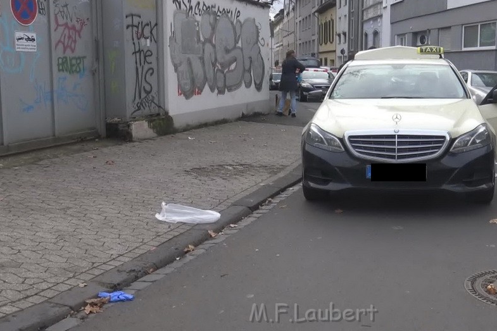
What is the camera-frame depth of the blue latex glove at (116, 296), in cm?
445.7
